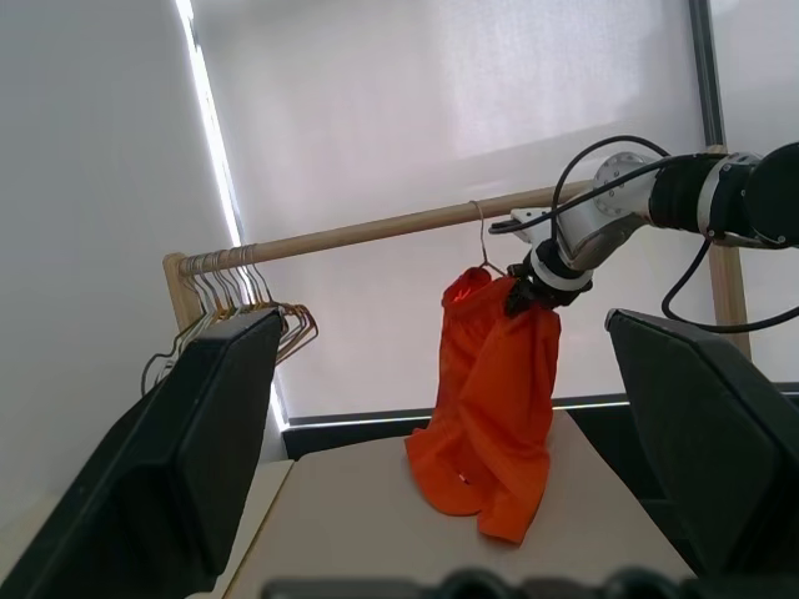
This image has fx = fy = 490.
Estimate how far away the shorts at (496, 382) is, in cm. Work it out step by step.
Actual span ~ 25.1 cm
Opposite edges: (462, 515), (515, 311)
Apparent span = sqrt((515 - 462)**2 + (515 - 311)**2) = 211 px
Depth = focal length * actual span / apparent span = 490 * 25.1 / 211 = 58.3 cm
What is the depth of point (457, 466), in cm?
60.6
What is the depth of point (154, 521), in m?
0.064
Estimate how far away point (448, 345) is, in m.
0.735
